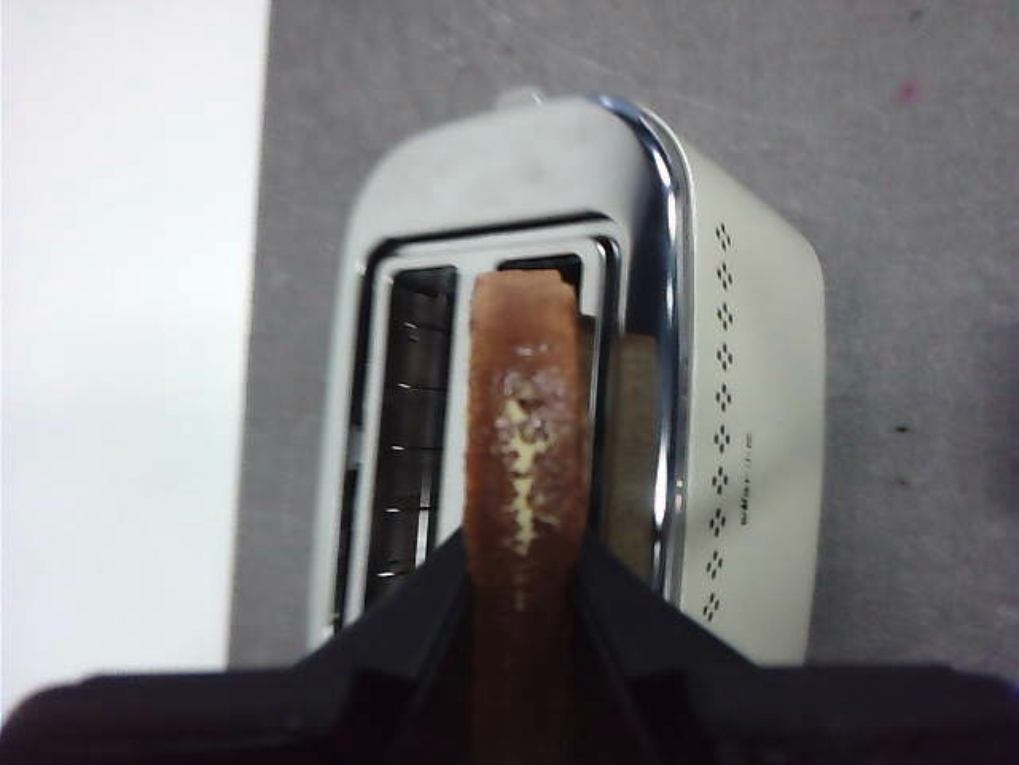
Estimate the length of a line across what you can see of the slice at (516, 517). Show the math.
Actual span ≈ 1.7 cm
Opposite edges: (466, 516), (585, 520)
Apparent span = √((585 - 466)² + (520 - 516)²) = 119 px
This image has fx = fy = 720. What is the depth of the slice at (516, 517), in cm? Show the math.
Depth = focal length · actual span / apparent span = 720 · 1.7 / 119 = 10.3 cm
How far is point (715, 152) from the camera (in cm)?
40.3
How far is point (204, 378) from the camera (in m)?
0.62
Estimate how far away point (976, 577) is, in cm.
31.5
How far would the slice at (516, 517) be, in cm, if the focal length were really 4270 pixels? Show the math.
Depth = focal length · actual span / apparent span = 4270 · 1.7 / 119 = 61.0 cm
